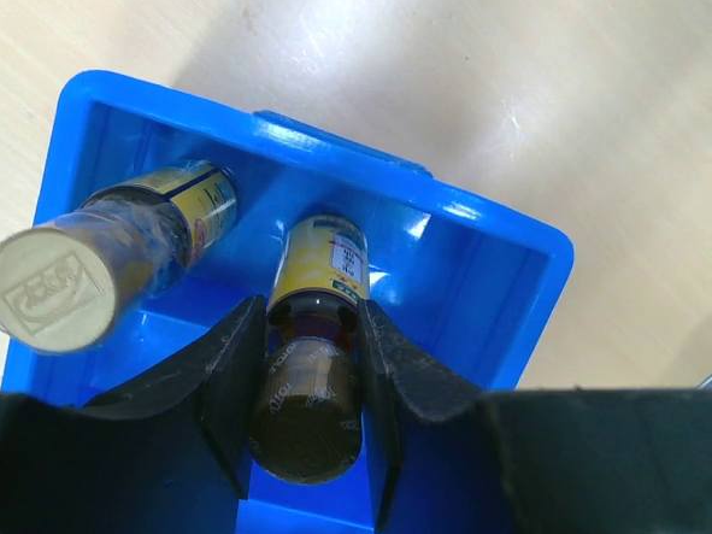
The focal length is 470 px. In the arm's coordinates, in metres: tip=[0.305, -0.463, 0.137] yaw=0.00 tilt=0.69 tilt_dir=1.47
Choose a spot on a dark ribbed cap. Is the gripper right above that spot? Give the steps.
Dark ribbed cap: pixel (306, 414)
Going straight down, the gripper lands at: (311, 306)
Gap right in the image ≈ -0.003 m
Gap up in the image ≈ -0.010 m
Image right, in the arm's axes = (cos(yaw), sin(yaw)) = (cos(0.00), sin(0.00)) = (1.000, 0.000)
Image up, in the arm's axes = (-sin(yaw), cos(yaw)) = (0.000, 1.000)
Move = gap right × image right + gap up × image up = -0.003 × (1.000, 0.000) + (-0.010) × (0.000, 1.000) = (-0.003, -0.010) m
Target = tip + move = (0.305, -0.463) + (-0.003, -0.010) = (0.302, -0.473) m
Distance to move = √((-0.003)² + (-0.010)²) = 0.010 m
Lined up (within 0.02 m)? 0.010 < 0.02, so yes
